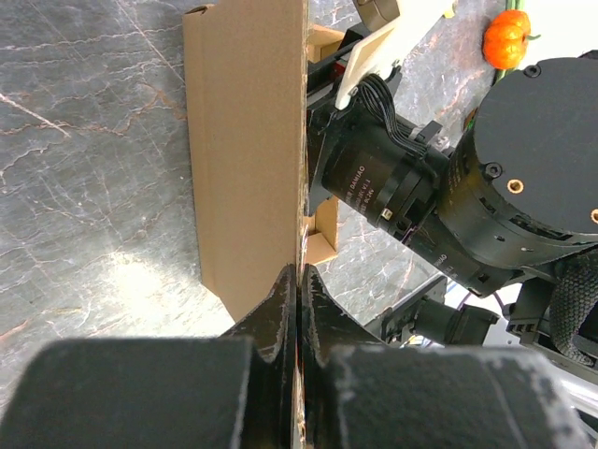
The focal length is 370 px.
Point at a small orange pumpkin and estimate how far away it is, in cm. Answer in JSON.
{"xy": [507, 36], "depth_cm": 53.9}
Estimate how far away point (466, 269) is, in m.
0.17
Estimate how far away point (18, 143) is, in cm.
19.6
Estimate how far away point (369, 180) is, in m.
0.18
